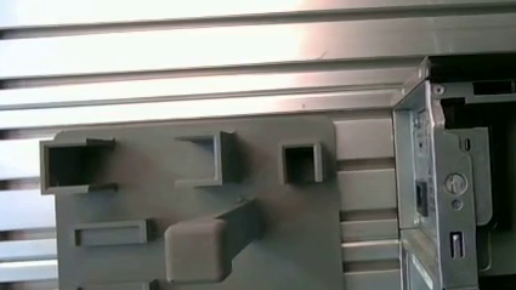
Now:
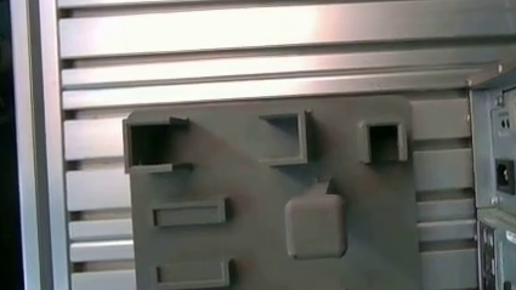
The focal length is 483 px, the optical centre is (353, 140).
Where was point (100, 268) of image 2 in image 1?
[25, 288]
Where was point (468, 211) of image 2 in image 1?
[394, 231]
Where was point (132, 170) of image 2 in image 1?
[51, 191]
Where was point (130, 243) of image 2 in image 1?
[55, 263]
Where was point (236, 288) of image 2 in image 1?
out of view
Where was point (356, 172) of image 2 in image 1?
[280, 193]
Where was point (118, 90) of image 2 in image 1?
[46, 110]
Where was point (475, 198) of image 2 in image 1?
[399, 218]
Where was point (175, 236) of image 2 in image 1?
[99, 255]
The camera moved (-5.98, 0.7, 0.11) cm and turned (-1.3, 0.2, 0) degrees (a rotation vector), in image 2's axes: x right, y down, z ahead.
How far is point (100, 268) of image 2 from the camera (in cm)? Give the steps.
Same point in image 1: (25, 288)
Lens distortion: too large to triangulate
Depth ≈ 37.5 cm
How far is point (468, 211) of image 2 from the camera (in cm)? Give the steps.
Same point in image 1: (394, 231)
Lens distortion: small
With the camera's turn undone = (394, 231) rotated by (1.3, -0.2, 0) degrees = (392, 220)
Shift in x = 392 − 468 = -76 px
Pixels from centre = 392 − 353 = 39 px
Depth = (focal length × move right − pixels from centre × move ahead) ÷ shift = (483 × (-5.98) − 39 × 0.11) ÷ (-76) = (-2888.34 − 4.29) ÷ (-76) = -2892.63 ÷ (-76) = 38.1 cm
